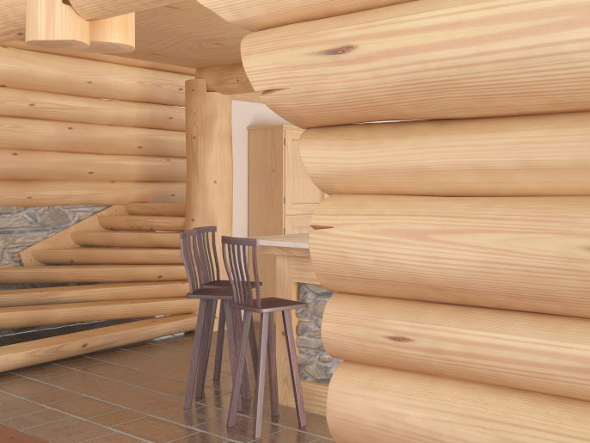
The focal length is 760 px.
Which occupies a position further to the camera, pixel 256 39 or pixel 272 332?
pixel 272 332

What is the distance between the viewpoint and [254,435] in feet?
16.8

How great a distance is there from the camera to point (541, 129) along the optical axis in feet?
9.57

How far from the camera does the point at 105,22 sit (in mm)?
5077

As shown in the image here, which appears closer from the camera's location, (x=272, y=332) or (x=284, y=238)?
(x=272, y=332)

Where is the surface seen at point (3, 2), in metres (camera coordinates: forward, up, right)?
(5.19, 1.52, -2.02)

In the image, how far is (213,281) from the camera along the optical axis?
649 centimetres

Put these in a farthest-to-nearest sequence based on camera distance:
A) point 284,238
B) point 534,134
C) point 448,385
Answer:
1. point 284,238
2. point 448,385
3. point 534,134

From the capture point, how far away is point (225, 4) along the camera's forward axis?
12.7 ft

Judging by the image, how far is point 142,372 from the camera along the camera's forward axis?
6.85 m

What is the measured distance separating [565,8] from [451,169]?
772mm

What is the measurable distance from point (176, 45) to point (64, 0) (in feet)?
7.88

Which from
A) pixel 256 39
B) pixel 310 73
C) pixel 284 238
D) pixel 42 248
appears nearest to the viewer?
pixel 310 73

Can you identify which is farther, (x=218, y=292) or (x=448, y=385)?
(x=218, y=292)

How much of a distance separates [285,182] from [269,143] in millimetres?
537

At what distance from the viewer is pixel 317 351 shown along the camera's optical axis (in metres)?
5.76

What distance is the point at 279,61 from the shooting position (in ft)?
11.5

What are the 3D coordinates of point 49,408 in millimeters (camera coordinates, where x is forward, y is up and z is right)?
(5758, -1394, -1839)

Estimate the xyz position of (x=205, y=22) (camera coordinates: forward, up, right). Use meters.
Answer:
(6.32, 1.67, -0.76)

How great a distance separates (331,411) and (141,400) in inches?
116

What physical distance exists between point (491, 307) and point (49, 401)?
4045mm

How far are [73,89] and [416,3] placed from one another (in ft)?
21.3

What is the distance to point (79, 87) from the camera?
8892 mm
